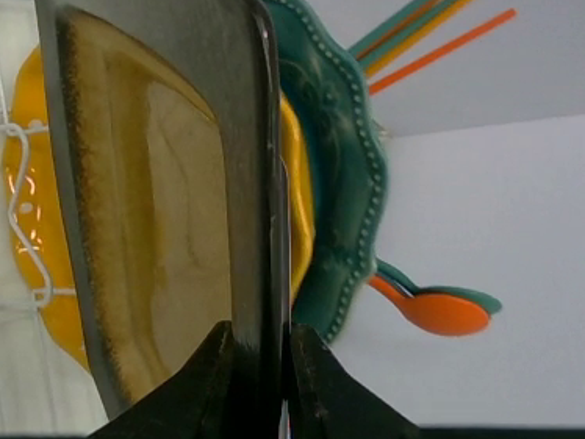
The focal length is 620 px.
Say the depth of the teal plate seen at (344, 171).
=> About 25.7 centimetres.
how far is it the black square plate seen at (160, 186) to the teal plate seen at (344, 171)
=> About 10.2 centimetres.
Can you tell me which is farther away, point (24, 331) or the black square plate seen at (160, 186)?
=> Point (24, 331).
how far away is point (57, 280) from the camera in this shot
=> About 32.5 centimetres.
camera to point (402, 217) distance pls
=> About 56.7 centimetres.
Is the gap between the camera and point (260, 171) smaller than 5 centimetres? Answer yes or no.
=> No.
please estimate depth for point (36, 313)
=> About 35.0 centimetres.
